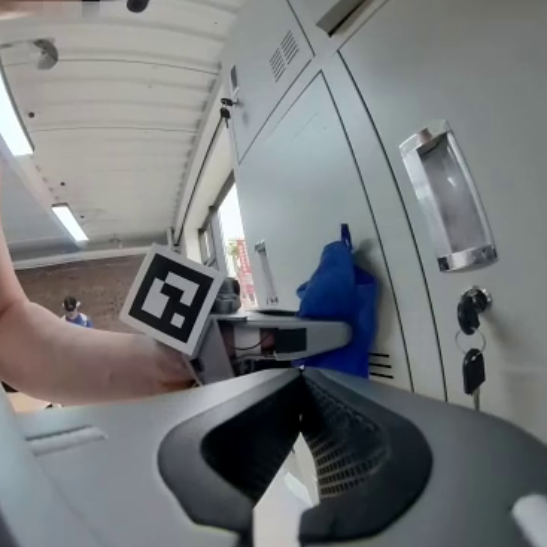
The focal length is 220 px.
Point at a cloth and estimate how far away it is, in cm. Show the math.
Location: (336, 298)
Opposite edges: (300, 301), (376, 301)
Span in the image = 376 − 300 = 76 px
Actual span ≈ 6.9 cm
Distance = focal length × actual span / span in the image = 220 × 6.9 / 76 = 20.0 cm
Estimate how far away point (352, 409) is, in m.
0.07
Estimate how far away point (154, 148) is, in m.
2.03
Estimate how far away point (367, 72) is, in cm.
17.2
